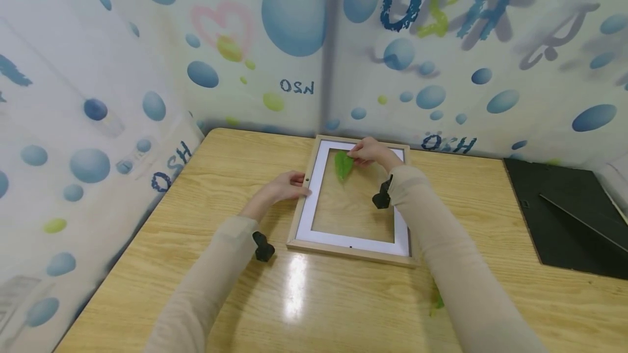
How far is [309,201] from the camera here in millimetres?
487

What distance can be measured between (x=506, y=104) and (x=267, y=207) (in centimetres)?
55.1

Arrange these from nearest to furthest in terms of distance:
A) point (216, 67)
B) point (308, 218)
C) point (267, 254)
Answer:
1. point (267, 254)
2. point (308, 218)
3. point (216, 67)

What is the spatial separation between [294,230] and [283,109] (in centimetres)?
33.7

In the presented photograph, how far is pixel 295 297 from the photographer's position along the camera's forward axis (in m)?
0.384

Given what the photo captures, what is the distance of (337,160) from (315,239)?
0.711ft

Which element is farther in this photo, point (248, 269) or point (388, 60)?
point (388, 60)

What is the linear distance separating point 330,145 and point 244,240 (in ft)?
1.140

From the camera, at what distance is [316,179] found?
0.523 m

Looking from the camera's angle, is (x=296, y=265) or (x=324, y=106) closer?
(x=296, y=265)

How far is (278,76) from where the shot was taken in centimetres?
51.0

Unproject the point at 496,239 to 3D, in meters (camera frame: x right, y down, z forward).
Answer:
(0.350, 0.139, 0.461)

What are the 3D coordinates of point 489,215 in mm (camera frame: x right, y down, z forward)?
(364, 94, 498)

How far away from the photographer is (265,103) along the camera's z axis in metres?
0.582

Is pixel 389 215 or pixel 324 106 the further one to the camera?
pixel 324 106

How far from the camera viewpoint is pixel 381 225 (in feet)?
1.548

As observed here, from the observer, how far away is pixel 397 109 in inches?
21.80

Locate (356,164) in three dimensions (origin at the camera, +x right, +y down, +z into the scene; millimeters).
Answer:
(91, -30, 558)

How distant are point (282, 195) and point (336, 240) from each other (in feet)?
0.453

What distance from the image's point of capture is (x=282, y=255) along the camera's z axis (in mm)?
429

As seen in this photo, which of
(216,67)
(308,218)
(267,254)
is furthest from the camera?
(216,67)

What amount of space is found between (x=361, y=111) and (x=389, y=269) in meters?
0.394

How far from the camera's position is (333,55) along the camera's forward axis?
1.500 ft
